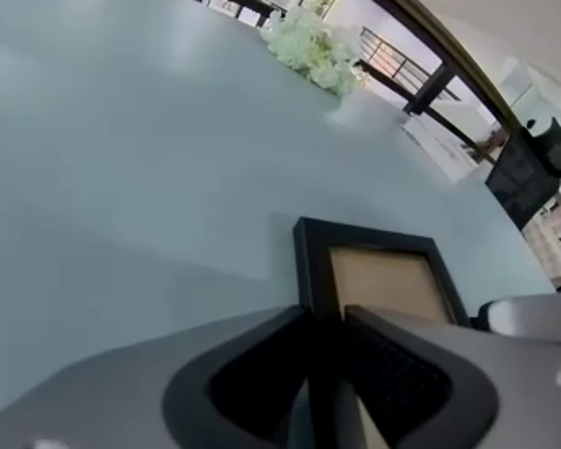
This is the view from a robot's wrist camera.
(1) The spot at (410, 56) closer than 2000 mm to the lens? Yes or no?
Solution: No
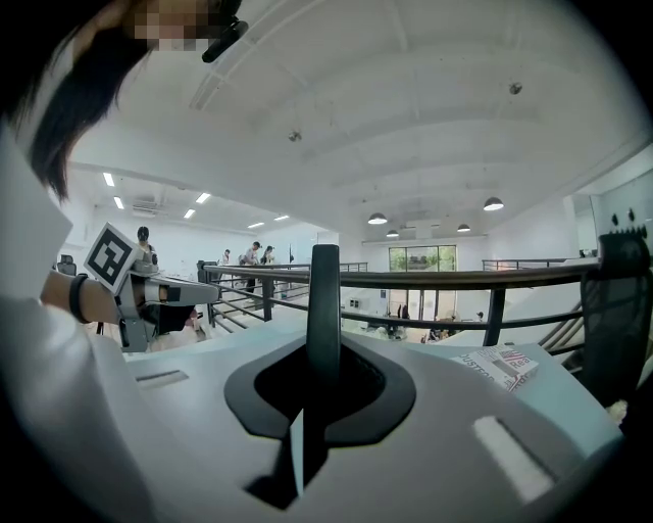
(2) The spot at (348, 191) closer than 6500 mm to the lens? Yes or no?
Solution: Yes
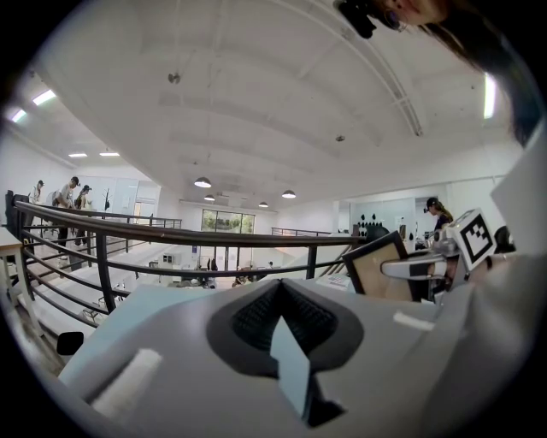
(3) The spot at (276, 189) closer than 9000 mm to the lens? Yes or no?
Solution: Yes
